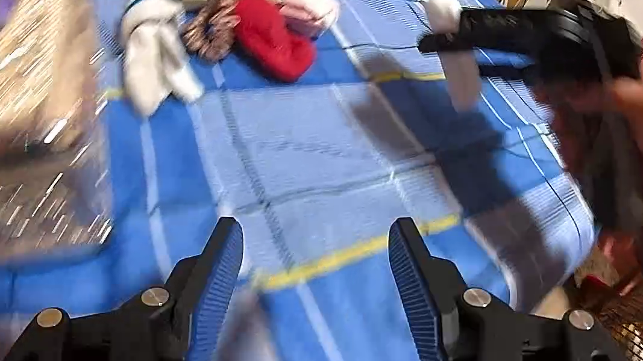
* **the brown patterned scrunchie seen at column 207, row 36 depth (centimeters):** 29.2
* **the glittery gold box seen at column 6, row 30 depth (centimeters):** 11.9
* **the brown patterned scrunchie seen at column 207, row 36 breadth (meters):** 0.053
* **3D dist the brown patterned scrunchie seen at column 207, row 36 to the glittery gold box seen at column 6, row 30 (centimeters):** 18.2
